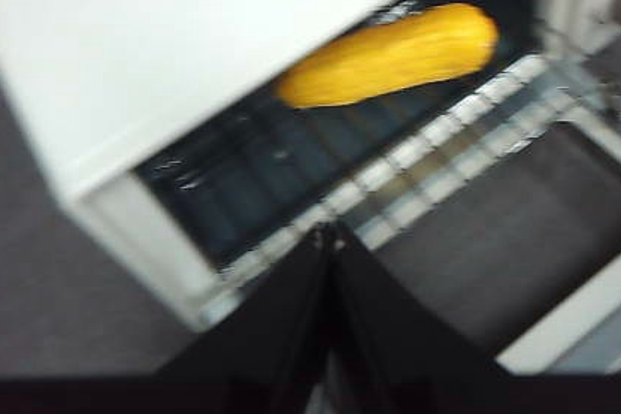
<question>Looking at the picture, what's the actual width of the corn?</question>
<answer>about 1.5 in</answer>
<question>If I'm looking through this camera, how far away is the corn?</question>
<answer>about 15.0 in</answer>
<question>Actual length of the corn, please.</question>
<answer>about 5.2 in</answer>
